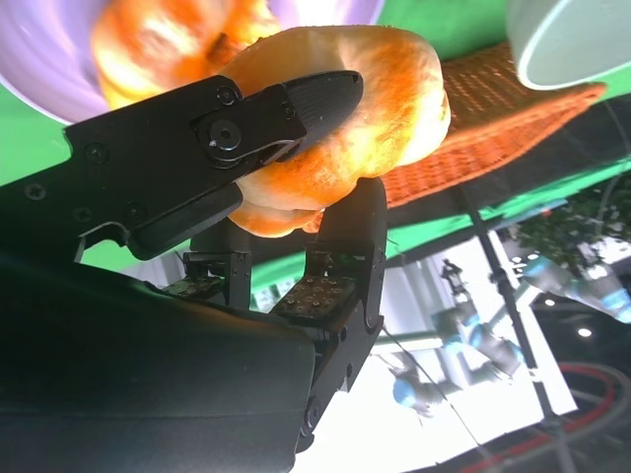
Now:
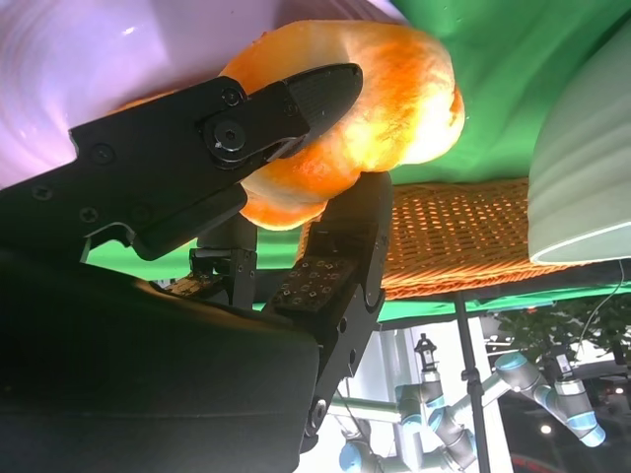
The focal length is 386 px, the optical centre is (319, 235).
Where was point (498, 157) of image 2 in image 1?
[473, 15]
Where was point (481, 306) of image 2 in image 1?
[495, 212]
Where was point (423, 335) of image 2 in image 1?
[446, 260]
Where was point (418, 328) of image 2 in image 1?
[439, 255]
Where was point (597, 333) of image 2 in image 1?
[618, 228]
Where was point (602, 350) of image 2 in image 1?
[626, 243]
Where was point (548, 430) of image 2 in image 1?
[587, 333]
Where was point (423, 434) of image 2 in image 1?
[466, 352]
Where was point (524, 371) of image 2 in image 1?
[550, 271]
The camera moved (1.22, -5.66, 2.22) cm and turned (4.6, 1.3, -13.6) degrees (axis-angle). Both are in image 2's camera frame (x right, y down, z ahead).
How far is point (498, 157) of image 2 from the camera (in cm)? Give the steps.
Same point in image 1: (473, 15)
Lens distortion: small
With the camera's turn undone = (473, 15) rotated by (-4.6, -1.3, 13.6) degrees = (499, 95)
Disparity in y = 95 - 157 = -62 px
Pixels from centre = 95 - 235 = -140 px
Depth = (focal length * move down - pixels from centre * move ahead) / disparity = (386 * (-5.66) - (-140) * 2.22) / (-62) = (-2184.76 - (-310.8)) / (-62) = -1873.96 / (-62) = 30.2 cm
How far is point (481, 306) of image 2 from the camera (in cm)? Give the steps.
Same point in image 1: (495, 212)
Lens distortion: small
With the camera's turn undone = (495, 212) rotated by (-4.6, -1.3, 13.6) degrees = (482, 283)
Disparity in y = 283 - 306 = -23 px
Pixels from centre = 283 - 235 = 48 px
Depth = (focal length * move down - pixels from centre * move ahead) / disparity = (386 * (-5.66) - 48 * 2.22) / (-23) = (-2184.76 - 106.56) / (-23) = -2291.32 / (-23) = 99.6 cm
